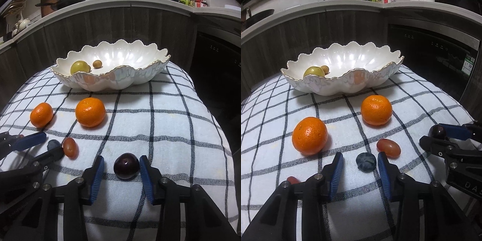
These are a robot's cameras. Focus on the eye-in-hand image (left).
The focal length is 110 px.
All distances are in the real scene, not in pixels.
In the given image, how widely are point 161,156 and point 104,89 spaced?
14.9 cm

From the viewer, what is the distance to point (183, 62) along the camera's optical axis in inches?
24.54

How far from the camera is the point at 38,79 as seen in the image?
13.00 inches

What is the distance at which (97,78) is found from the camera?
162mm

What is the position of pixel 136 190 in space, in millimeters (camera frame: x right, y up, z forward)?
(17, -72, 101)

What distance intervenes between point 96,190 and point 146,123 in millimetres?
115

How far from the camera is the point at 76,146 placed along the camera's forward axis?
0.14 metres

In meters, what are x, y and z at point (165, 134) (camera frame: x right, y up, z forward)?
(0.060, -0.019, 0.145)

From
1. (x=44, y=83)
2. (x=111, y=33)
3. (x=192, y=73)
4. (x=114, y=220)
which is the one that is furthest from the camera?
(x=192, y=73)

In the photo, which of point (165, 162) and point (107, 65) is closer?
point (165, 162)

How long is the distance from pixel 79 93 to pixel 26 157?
0.17 meters

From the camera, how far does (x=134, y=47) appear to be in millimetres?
316

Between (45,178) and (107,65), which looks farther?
(107,65)

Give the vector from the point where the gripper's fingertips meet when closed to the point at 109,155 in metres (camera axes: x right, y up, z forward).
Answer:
(-0.016, 0.003, 0.007)

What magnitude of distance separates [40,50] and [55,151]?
0.92m

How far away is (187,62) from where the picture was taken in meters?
0.61

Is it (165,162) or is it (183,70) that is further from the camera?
(183,70)

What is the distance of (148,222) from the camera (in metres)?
0.07

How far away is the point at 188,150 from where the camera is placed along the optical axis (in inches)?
4.90

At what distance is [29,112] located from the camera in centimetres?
20.8

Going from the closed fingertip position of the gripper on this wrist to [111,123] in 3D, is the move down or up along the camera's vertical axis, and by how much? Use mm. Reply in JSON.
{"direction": "up", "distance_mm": 40}

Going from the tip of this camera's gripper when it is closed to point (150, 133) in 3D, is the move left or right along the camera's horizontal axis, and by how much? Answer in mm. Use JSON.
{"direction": "right", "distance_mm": 38}

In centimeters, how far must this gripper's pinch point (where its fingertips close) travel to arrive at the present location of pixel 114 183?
3.0

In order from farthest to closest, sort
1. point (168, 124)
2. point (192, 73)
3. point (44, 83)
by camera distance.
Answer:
point (192, 73), point (44, 83), point (168, 124)

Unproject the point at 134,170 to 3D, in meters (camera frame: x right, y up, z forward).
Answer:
(0.014, -0.048, 0.102)

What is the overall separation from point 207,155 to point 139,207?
0.11 m

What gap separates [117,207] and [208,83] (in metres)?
0.64
